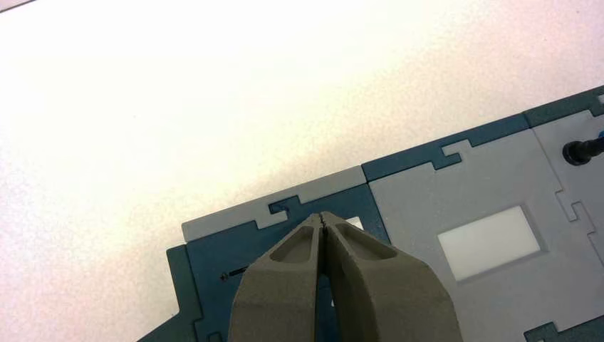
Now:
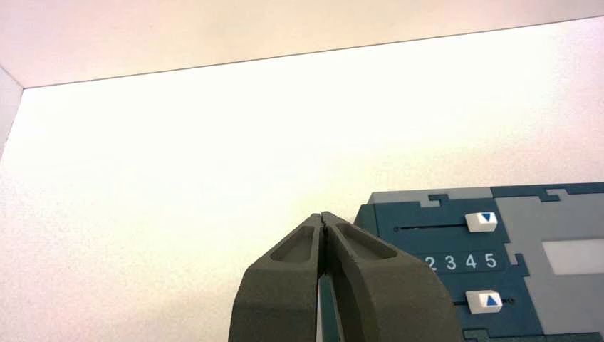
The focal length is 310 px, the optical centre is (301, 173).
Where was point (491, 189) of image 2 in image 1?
[364, 169]
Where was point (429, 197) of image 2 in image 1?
[271, 207]
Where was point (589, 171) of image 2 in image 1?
[508, 71]
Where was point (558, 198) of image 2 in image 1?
[458, 158]
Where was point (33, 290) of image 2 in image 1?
out of view
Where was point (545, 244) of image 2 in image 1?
[441, 237]
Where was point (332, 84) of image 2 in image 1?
[155, 16]
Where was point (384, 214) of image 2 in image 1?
[201, 257]
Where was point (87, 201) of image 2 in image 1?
out of view
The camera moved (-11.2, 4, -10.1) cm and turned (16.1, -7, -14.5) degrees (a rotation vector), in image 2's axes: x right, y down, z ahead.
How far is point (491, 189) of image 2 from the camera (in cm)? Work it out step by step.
Same point in image 1: (364, 169)
Lens distortion: small
Corrected for the turn = (364, 169) rotated by (-16.1, 7, 14.5) degrees = (396, 281)
Shift in x = 396 - 491 = -95 px
Pixels from centre = 396 - 301 = 95 px
Depth = (focal length · move right - pixels from centre · move ahead) / shift = (310 · (-11.2) - 95 · (-10.1)) / (-95) = (-3472 - (-959.5)) / (-95) = -2512.5 / (-95) = 26.4 cm
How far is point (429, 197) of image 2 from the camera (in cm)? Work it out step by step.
Same point in image 1: (271, 207)
Lens distortion: small
Corrected for the turn = (271, 207) rotated by (-16.1, 7, 14.5) degrees = (288, 295)
Shift in x = 288 - 429 = -141 px
Pixels from centre = 288 - 301 = -13 px
Depth = (focal length · move right - pixels from centre · move ahead) / shift = (310 · (-11.2) - (-13) · (-10.1)) / (-141) = (-3472 - 131.3) / (-141) = -3603.3 / (-141) = 25.6 cm
